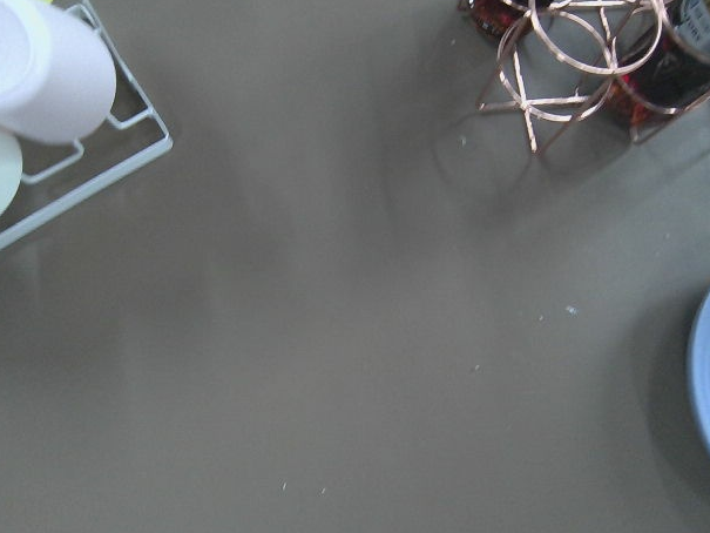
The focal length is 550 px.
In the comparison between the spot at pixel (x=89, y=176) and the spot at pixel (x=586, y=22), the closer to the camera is the spot at pixel (x=89, y=176).
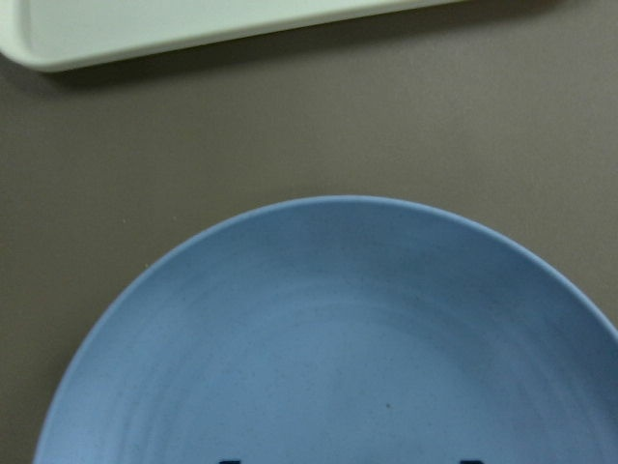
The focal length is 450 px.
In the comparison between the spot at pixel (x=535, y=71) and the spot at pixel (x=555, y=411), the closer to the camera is the spot at pixel (x=555, y=411).
